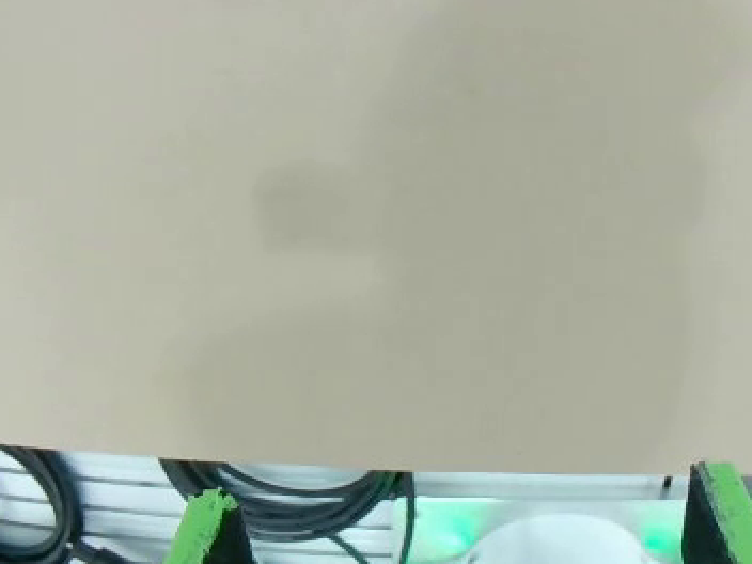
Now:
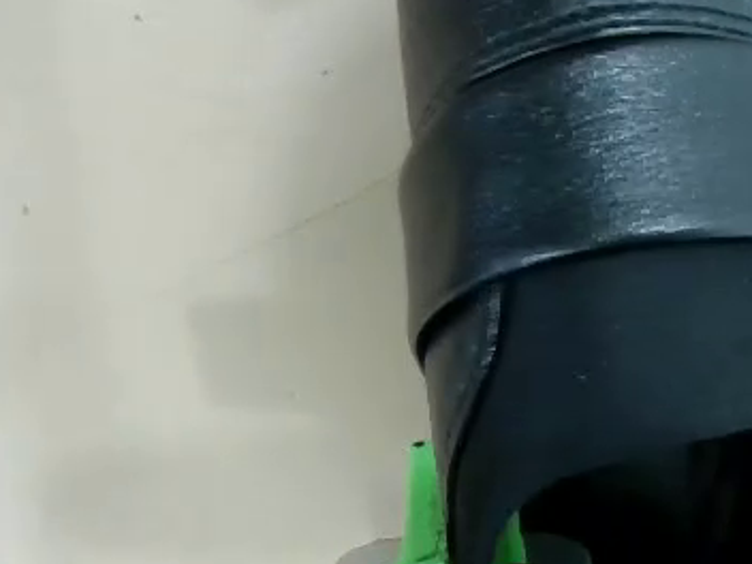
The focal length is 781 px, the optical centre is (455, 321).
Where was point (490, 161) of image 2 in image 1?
out of view
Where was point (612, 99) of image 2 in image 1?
out of view
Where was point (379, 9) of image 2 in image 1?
out of view
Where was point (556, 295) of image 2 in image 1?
out of view
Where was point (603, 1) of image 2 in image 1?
out of view
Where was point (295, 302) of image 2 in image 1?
out of view
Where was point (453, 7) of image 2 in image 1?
out of view
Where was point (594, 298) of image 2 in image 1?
out of view
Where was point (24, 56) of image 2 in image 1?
out of view
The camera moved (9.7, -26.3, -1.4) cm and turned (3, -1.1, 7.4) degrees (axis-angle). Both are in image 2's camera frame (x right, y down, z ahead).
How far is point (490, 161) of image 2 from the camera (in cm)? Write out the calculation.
Match in image 1: out of view, so can't triangulate
Estimated depth ≈ 8.4 cm
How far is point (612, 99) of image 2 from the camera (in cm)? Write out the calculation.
Match in image 1: out of view, so can't triangulate
Estimated depth ≈ 7.9 cm
